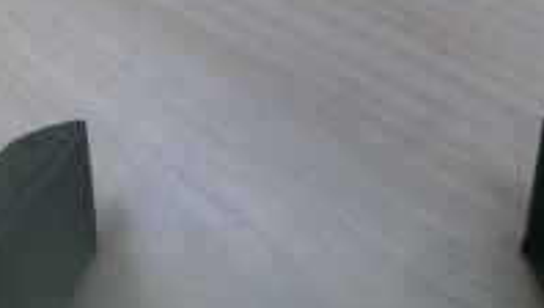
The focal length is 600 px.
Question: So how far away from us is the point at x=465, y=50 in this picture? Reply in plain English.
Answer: Close to 12.2 cm.

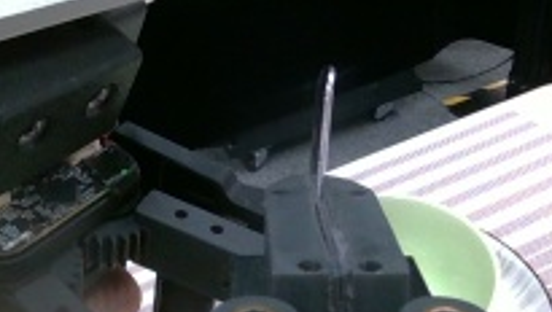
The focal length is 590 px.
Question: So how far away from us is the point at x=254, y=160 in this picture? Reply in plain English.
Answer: Close to 159.7 cm.

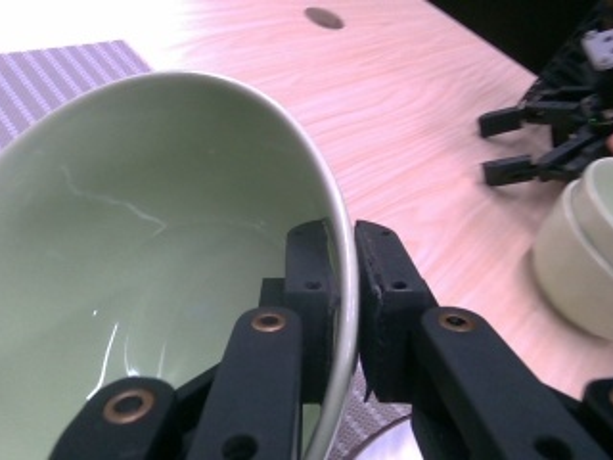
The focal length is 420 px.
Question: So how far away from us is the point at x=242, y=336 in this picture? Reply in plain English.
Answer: Close to 6.6 cm.

